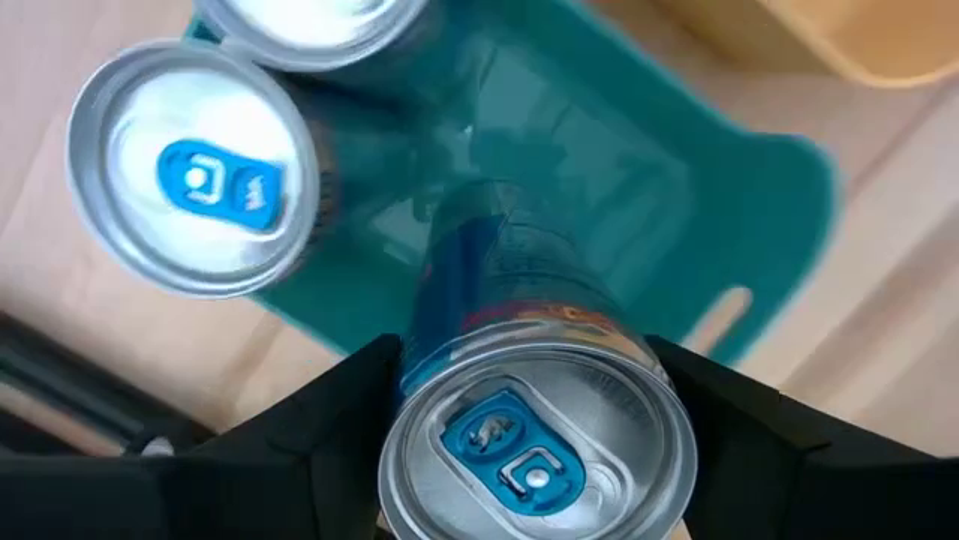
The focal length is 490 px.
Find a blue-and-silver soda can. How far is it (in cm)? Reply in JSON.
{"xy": [541, 447], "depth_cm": 7.5}
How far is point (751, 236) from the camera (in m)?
0.18
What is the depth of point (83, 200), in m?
0.10
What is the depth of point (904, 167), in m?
0.23
